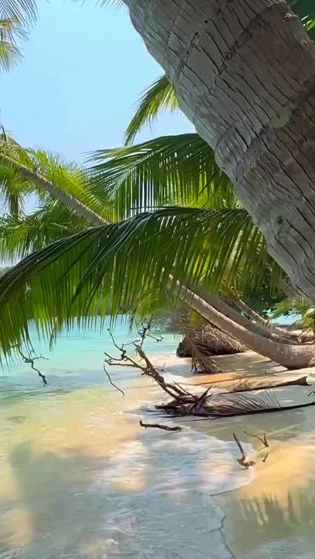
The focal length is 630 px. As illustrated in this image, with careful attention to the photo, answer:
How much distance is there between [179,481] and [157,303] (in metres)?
1.78

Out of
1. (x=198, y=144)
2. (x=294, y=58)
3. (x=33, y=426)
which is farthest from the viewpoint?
(x=33, y=426)

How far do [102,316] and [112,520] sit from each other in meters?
1.58

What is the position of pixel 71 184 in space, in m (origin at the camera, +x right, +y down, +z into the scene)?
(-1.24, -1.34, 8.92)

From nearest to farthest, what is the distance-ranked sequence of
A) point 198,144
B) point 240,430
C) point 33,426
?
point 198,144, point 240,430, point 33,426

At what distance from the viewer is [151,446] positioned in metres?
7.42

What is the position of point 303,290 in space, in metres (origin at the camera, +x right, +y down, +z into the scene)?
(0.33, 0.03, 1.48)

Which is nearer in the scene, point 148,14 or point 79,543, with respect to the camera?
point 148,14

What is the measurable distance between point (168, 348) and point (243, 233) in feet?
75.4

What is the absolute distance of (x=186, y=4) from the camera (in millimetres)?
1456

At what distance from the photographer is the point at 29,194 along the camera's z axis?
11793 millimetres

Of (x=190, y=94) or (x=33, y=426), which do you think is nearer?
(x=190, y=94)

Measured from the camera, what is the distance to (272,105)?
138 centimetres

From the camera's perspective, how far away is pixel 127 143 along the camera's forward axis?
32.1 feet

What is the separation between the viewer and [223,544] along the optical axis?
403cm

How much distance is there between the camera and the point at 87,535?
4482mm

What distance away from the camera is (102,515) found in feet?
16.1

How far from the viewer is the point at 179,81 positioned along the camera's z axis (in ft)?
5.08

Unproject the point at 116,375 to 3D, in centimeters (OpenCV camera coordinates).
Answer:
(-112, 256, 1670)

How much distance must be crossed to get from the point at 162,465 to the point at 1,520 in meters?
1.98

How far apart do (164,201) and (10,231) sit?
13.9ft

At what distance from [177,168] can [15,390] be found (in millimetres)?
10987

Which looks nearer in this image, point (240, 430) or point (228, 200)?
point (228, 200)
